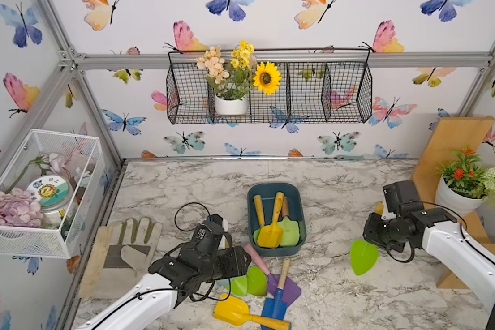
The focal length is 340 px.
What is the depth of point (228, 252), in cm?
75.0
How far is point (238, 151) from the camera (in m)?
1.267
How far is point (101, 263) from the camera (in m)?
0.966
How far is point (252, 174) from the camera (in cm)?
119.7
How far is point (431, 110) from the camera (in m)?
1.107
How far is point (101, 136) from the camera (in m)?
1.149
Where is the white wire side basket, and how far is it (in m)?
(44, 200), 0.655 m
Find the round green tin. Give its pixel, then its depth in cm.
(51, 192), 66.8 cm
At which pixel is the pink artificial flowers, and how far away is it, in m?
(27, 214), 0.612 m
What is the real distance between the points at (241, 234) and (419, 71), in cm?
72.3
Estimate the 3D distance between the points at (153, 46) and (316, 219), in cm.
69.7
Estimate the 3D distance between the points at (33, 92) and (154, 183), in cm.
44.3
